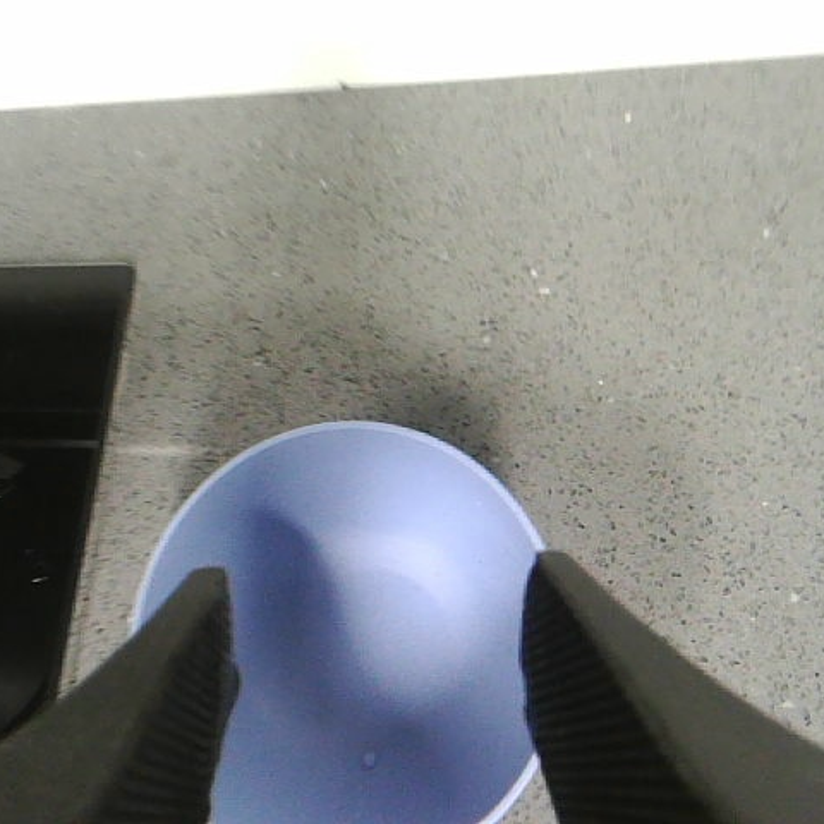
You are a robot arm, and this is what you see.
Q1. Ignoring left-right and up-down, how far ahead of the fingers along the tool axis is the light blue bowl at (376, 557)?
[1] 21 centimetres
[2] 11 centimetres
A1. [1] 21 centimetres

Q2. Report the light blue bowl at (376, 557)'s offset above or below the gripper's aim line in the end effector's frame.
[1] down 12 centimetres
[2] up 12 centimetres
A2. [1] down 12 centimetres

